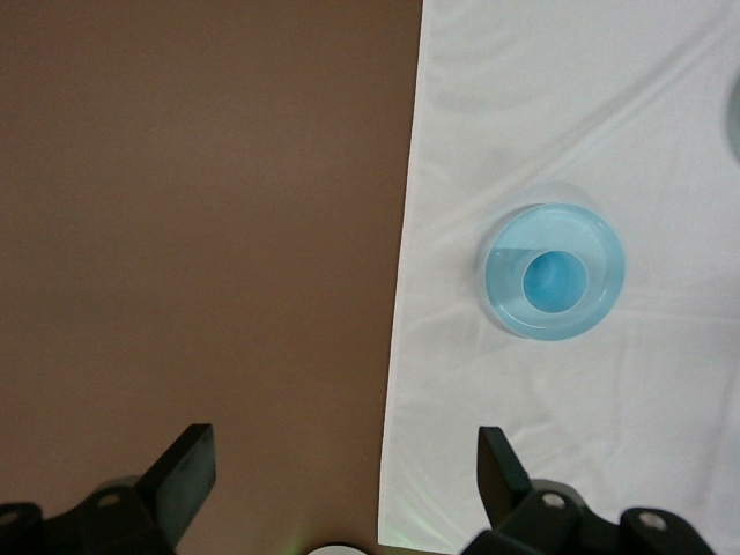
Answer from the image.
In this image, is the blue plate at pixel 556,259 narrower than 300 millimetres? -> yes
